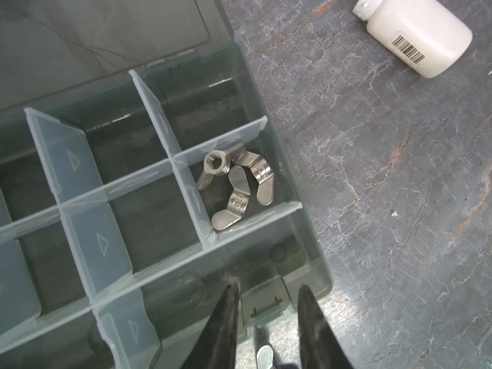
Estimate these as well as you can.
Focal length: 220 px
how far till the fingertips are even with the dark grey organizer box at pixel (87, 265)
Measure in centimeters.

4.1 cm.

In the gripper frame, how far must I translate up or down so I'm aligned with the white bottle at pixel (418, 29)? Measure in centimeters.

10.1 cm up.

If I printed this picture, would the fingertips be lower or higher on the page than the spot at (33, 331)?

Higher.

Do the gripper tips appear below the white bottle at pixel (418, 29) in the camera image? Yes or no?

Yes.

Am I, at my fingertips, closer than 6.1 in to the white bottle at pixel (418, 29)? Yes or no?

No.

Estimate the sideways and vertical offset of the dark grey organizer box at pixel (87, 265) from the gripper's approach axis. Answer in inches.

4.6 in to the left, 1.2 in down.

